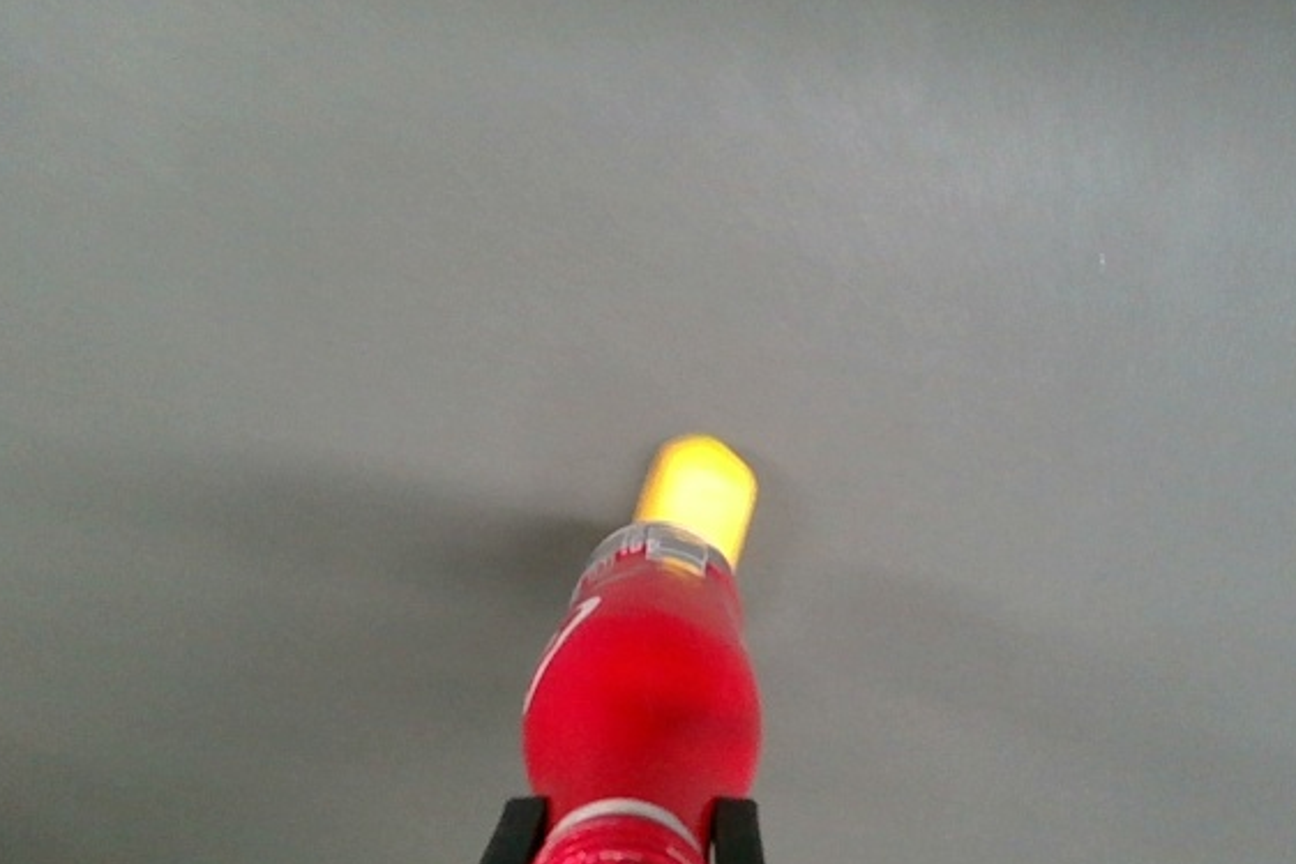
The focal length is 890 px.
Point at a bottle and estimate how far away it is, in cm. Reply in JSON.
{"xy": [642, 726], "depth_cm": 15.9}
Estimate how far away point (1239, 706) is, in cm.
42.8
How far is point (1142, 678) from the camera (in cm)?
42.5
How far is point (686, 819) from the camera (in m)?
0.142
